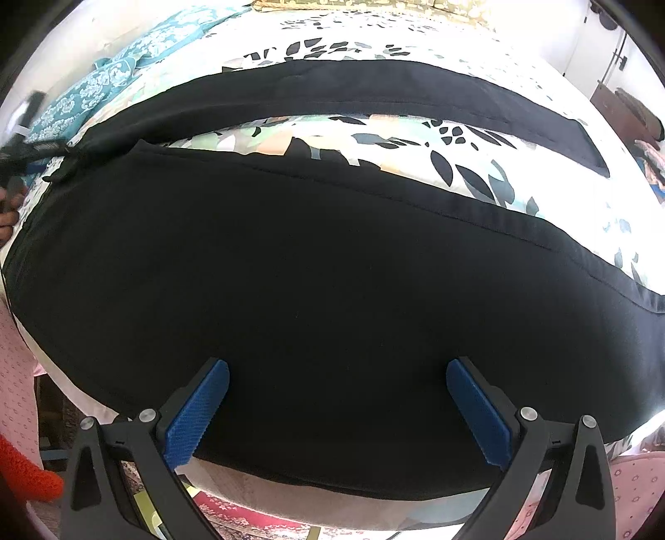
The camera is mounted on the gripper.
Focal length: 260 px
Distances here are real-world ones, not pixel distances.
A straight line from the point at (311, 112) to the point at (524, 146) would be 219 millimeters long.
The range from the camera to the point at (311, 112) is 191 millimeters.
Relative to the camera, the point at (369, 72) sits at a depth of 243 millimeters.
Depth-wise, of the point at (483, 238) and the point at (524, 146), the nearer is the point at (483, 238).
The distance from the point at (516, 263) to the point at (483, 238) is 25 millimeters.
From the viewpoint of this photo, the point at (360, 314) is 109 millimeters away.
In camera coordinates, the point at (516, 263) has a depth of 119 millimeters.
